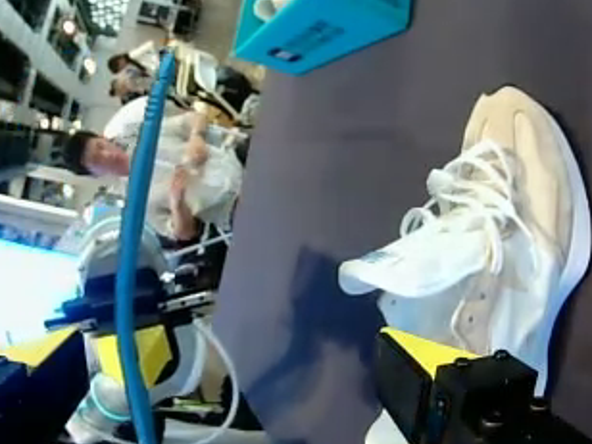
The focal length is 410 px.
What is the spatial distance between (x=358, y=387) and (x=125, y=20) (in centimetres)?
787.7

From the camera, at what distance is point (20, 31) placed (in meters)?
5.912

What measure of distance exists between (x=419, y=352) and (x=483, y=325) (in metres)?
0.140

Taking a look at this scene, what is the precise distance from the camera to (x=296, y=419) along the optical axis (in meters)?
0.556

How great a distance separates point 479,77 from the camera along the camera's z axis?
356mm

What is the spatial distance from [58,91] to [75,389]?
859.3 cm

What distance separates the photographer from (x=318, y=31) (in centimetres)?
53.4

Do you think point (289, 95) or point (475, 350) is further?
point (289, 95)

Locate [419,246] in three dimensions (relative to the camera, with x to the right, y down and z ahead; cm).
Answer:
(6.9, 1.5, 21.9)

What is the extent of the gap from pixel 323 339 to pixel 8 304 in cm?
172.9

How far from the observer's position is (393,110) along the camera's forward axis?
0.487 m

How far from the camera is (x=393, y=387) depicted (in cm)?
10.2

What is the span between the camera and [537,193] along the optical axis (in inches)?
9.17

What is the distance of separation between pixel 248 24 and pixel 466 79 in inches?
20.27

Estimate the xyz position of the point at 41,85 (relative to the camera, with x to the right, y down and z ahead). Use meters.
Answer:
(-5.056, -2.711, 6.609)

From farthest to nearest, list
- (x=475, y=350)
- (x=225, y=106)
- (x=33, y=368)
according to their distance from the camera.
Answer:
(x=225, y=106), (x=475, y=350), (x=33, y=368)

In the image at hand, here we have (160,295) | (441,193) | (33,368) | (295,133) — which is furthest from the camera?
(295,133)

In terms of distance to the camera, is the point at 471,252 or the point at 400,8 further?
the point at 400,8

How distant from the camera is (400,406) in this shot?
9.6cm

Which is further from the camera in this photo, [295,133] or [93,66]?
[93,66]

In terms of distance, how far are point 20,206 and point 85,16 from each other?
418.5 centimetres

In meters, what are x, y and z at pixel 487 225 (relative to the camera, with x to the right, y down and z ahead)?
(0.115, 0.004, 0.223)

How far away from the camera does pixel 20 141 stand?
6.508 metres
